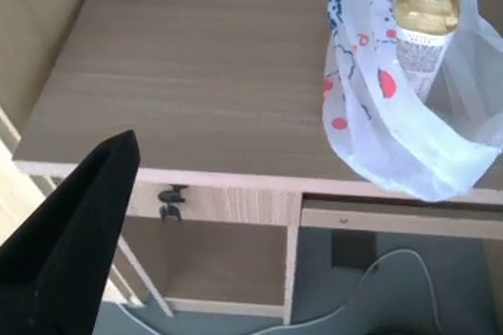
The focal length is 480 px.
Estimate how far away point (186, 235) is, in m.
1.055
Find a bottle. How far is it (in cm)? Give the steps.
Pixel: (427, 9)
Opposite edges: (394, 10), (451, 34)
Size in the image = √((451 − 394)² + (34 − 10)²) = 62 px
Actual size ≈ 5.5 cm
Depth = focal length × actual size / size in the image = 480 × 5.5 / 62 = 42.6 cm
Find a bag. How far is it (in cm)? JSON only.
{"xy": [424, 148], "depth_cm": 42.5}
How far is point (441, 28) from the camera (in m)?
0.427
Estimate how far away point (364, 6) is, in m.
0.465
